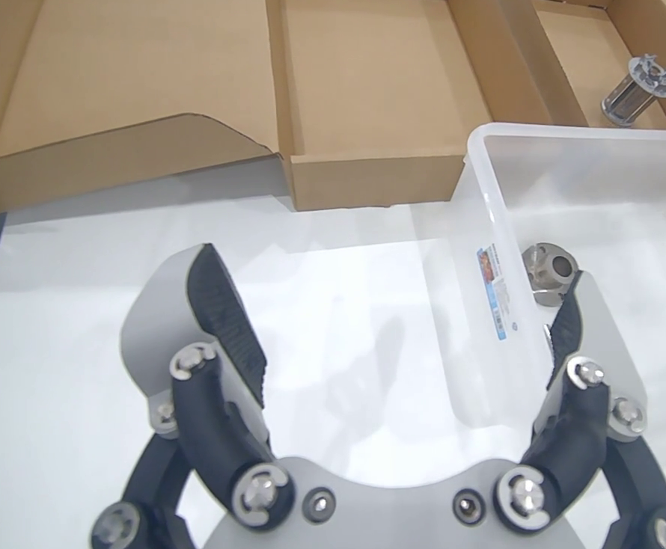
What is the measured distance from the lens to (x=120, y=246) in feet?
0.92

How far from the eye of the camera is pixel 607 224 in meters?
0.31

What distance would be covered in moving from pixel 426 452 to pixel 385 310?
102mm

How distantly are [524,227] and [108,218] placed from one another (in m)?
0.34

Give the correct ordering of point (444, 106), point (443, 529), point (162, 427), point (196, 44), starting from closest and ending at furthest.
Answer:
1. point (443, 529)
2. point (162, 427)
3. point (196, 44)
4. point (444, 106)

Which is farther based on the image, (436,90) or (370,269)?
(436,90)

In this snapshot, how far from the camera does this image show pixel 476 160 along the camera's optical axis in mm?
211

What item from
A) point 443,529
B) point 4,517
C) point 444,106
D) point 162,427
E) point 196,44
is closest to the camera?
point 443,529

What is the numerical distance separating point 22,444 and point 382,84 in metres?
0.40

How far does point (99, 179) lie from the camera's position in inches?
9.41

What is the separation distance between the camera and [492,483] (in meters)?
0.06

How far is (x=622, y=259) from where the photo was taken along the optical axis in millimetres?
302

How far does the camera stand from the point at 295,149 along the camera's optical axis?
31.0 cm

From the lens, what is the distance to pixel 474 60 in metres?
0.35

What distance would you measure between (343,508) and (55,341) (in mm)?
269

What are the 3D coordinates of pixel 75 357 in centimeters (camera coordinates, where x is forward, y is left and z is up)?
(25.2, 17.0, -5.5)

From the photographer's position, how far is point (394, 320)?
26.9 cm

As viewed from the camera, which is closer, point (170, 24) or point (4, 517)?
point (4, 517)

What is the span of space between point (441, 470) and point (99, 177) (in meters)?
0.29

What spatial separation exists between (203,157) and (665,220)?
1.416 ft

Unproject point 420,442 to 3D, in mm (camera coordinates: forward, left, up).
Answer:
(243, -60, -115)

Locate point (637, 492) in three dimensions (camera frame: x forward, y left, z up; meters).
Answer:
(0.067, -0.063, -0.046)

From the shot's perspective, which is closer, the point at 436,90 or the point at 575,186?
the point at 575,186
